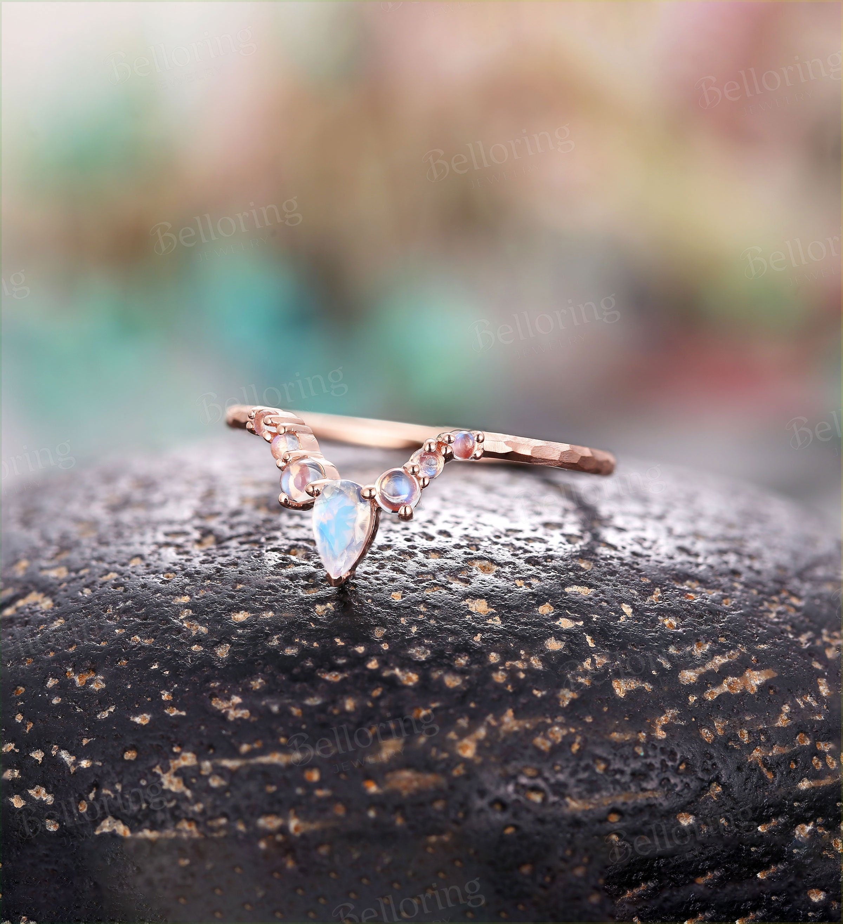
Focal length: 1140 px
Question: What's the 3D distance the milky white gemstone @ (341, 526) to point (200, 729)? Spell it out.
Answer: one centimetre

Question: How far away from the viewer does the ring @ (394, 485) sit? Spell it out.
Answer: five centimetres

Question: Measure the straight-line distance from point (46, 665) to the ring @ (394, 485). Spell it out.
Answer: two centimetres

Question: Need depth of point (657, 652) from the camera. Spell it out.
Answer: five centimetres

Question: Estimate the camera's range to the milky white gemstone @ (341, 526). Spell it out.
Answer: five centimetres

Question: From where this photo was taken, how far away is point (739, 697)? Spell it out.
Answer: five centimetres

